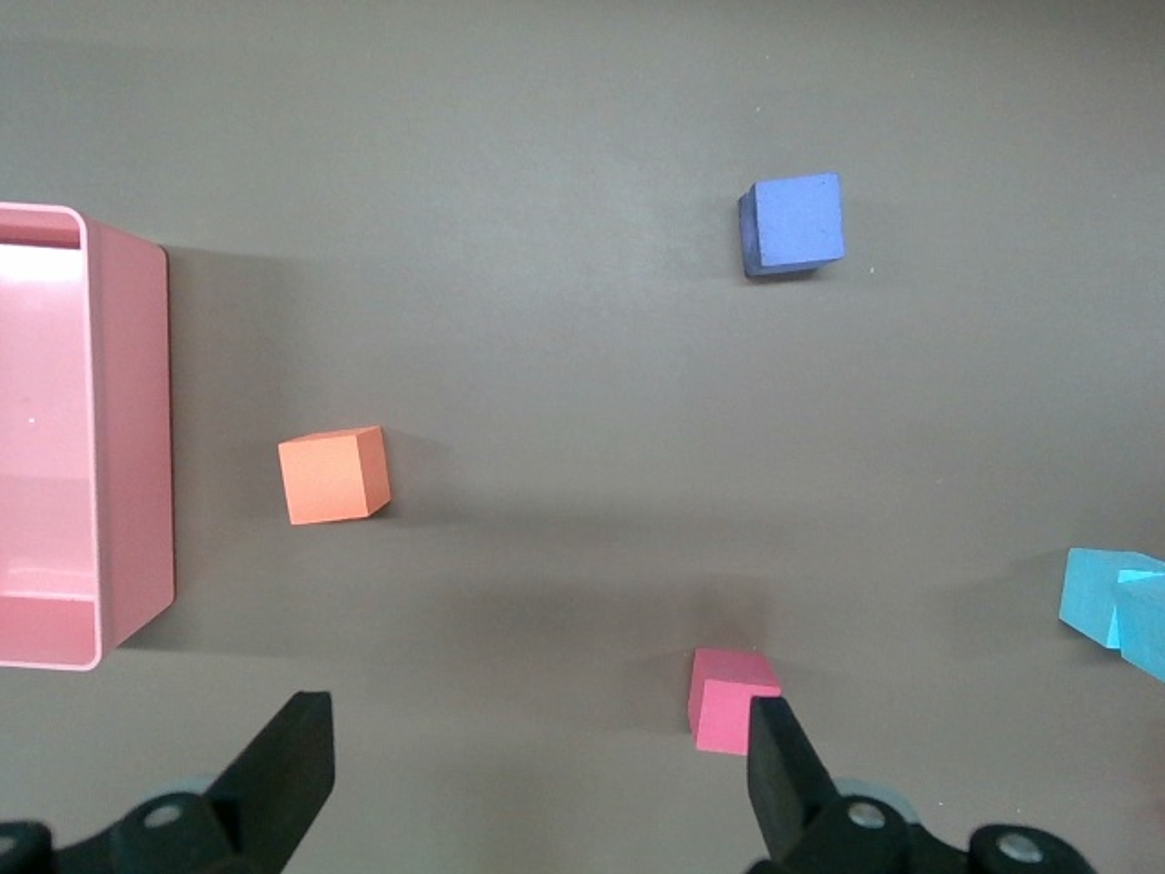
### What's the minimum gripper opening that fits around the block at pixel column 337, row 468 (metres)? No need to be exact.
Approx. 0.08 m

